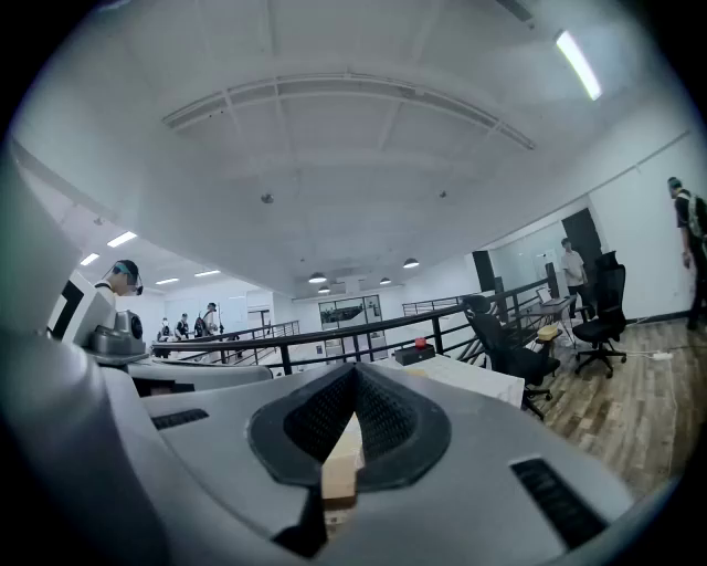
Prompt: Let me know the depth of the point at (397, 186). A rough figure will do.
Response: 3.2 m

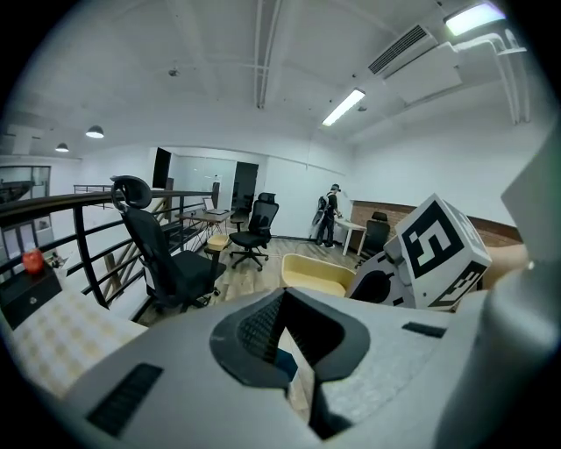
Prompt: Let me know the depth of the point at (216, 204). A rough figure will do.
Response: 3.3 m

